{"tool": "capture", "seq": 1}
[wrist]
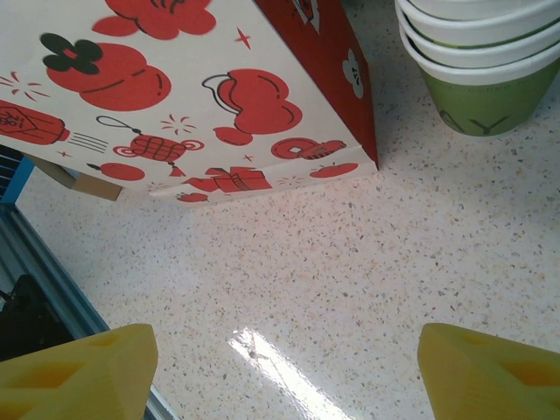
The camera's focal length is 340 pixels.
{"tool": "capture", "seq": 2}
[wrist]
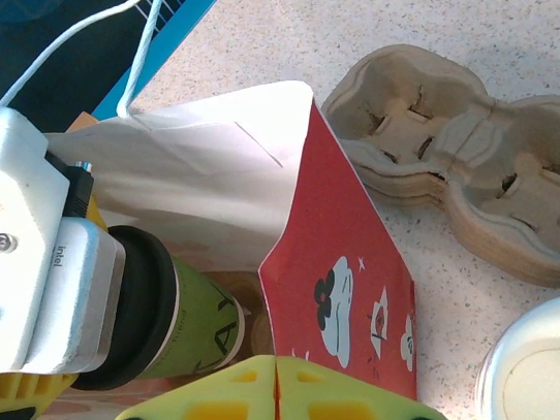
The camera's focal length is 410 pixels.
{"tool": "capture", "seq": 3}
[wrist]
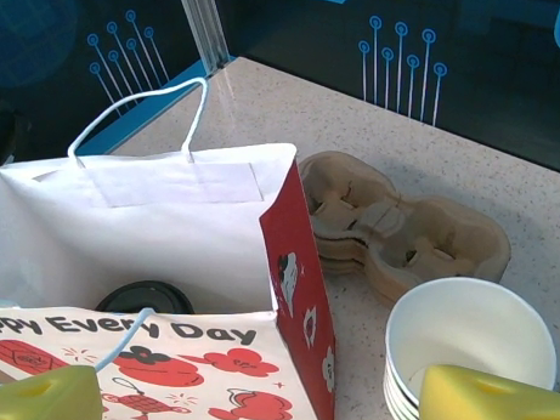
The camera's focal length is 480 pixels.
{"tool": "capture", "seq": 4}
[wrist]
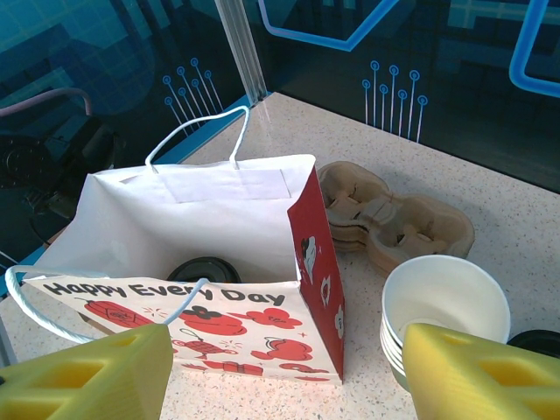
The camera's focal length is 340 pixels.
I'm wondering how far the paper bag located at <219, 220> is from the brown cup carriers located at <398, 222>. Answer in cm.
22.3 centimetres
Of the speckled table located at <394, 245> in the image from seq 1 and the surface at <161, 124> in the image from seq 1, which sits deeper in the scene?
the speckled table located at <394, 245> in the image from seq 1
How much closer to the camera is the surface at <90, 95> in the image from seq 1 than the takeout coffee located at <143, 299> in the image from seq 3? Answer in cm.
20.4 centimetres
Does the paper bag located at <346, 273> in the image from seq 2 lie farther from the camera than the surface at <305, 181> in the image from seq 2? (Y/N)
Y
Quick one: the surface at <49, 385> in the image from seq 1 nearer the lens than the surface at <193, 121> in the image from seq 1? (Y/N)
Y
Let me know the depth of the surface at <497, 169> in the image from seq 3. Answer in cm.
57.7 centimetres
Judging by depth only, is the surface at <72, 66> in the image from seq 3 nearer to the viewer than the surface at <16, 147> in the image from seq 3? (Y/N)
N
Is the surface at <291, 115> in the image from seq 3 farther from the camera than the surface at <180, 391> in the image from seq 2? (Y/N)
Y
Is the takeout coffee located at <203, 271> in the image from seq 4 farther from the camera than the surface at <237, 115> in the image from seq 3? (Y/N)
N
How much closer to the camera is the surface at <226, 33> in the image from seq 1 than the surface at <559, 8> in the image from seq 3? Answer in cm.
31.4 centimetres
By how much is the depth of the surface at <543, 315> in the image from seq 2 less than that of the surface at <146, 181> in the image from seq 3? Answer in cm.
16.6 centimetres
